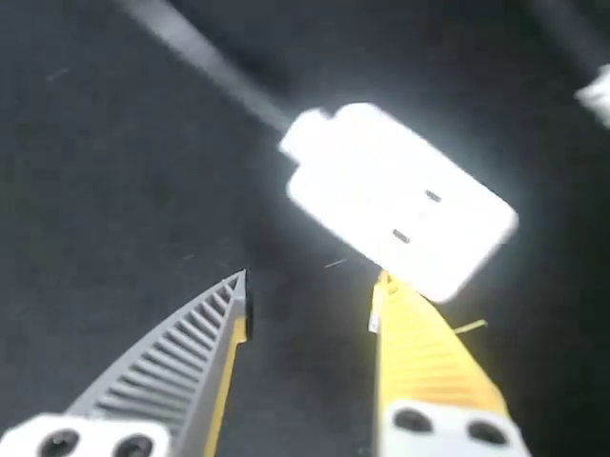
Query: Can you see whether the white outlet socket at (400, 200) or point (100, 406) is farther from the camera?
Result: I think the white outlet socket at (400, 200).
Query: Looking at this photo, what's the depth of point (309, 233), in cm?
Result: Roughly 12.8 cm from the viewpoint.
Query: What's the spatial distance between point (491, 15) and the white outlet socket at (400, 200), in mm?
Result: Around 52 mm.
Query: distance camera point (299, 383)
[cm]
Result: Somewhere near 14.0 cm.
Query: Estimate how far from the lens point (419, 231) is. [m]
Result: 0.126 m from the camera.
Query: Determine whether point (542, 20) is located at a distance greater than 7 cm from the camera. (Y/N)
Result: Y.
